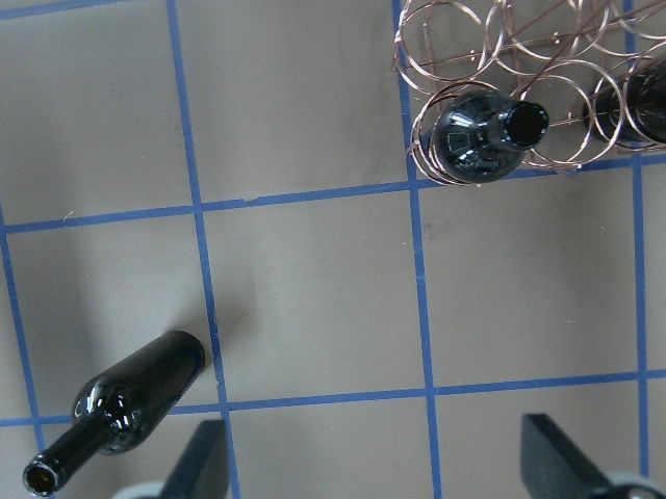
the bottle at pixel (123, 402) lateral offset from the gripper axis: 7.5 inches left
the bottle at pixel (123, 402) depth along approach from fingertips: 9.3 inches
